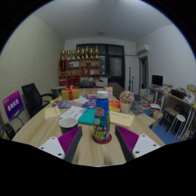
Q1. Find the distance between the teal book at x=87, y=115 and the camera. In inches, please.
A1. I'd estimate 19.8in.

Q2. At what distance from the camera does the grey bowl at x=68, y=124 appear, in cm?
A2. The grey bowl at x=68, y=124 sits about 30.5cm away.

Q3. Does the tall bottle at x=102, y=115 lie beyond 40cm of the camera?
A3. no

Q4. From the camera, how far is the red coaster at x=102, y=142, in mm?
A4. Roughly 292mm from the viewpoint.

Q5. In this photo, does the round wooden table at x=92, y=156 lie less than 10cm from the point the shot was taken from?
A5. no

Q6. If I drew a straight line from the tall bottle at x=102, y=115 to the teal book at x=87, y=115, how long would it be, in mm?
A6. Approximately 258mm.

